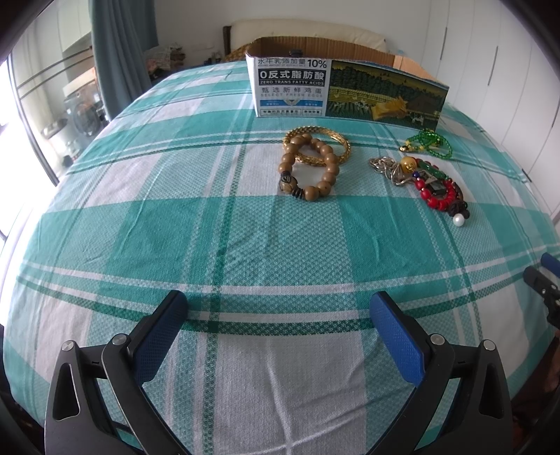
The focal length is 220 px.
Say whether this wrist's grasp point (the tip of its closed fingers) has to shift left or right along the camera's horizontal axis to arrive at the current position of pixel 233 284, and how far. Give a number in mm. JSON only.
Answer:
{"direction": "left", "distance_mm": 25}

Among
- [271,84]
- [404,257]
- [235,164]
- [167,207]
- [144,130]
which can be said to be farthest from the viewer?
[144,130]

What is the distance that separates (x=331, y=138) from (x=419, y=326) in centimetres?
19.8

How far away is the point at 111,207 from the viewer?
0.155m

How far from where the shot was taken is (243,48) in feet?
4.856

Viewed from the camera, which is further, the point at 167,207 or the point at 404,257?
the point at 167,207

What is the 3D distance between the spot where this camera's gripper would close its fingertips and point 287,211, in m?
0.052

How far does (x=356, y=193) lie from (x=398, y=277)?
0.073 m

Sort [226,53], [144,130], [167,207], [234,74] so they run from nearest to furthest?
[167,207] < [144,130] < [234,74] < [226,53]

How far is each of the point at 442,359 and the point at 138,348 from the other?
0.109m

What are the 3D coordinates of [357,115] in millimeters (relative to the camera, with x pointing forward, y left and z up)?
(237, -103, 150)

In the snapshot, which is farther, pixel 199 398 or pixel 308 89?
pixel 308 89

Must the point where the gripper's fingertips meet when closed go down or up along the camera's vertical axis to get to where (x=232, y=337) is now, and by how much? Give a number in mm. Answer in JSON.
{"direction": "down", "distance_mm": 19}

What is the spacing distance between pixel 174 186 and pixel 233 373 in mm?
150

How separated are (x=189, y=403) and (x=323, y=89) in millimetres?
302

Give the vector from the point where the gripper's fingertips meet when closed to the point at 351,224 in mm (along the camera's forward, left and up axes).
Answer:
(12, -50, 40)

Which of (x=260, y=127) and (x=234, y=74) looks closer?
(x=260, y=127)

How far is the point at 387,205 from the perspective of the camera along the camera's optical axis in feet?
0.501

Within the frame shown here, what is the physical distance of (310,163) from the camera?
17.9cm

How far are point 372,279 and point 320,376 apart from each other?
0.063 meters

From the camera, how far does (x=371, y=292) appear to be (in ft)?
0.372

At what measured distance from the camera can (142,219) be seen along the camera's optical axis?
0.145 metres

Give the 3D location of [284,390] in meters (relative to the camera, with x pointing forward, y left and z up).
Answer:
(0.083, -0.003, -0.076)

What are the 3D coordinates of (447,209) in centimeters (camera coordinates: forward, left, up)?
(14.8, -15.0, 2.0)

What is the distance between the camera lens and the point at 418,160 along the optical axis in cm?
18.1

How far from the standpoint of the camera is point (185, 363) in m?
0.089

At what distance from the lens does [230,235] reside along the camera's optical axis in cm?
13.7
